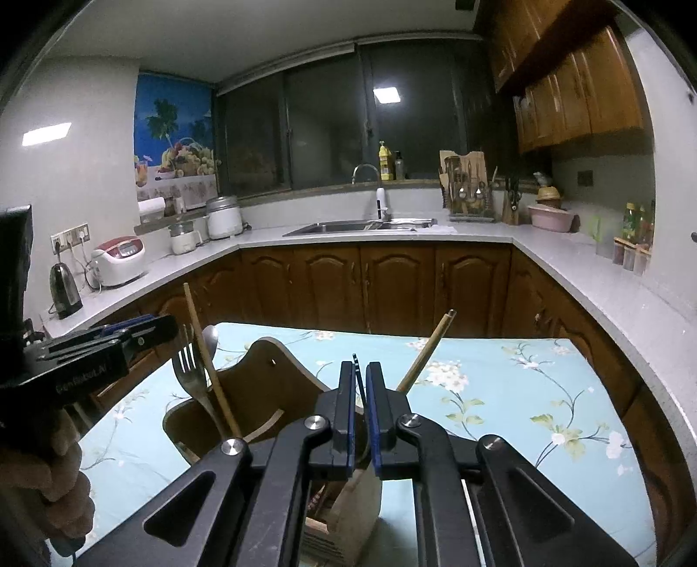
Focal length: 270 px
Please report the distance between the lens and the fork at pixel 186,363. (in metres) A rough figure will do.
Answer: 0.17 metres
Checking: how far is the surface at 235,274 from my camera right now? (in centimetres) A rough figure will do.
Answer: 141 centimetres
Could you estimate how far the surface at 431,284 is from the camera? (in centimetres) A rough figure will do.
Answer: 122 centimetres
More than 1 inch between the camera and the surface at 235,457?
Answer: yes
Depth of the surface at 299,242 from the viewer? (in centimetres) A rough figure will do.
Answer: 131 centimetres
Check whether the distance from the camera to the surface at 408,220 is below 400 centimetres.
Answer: yes
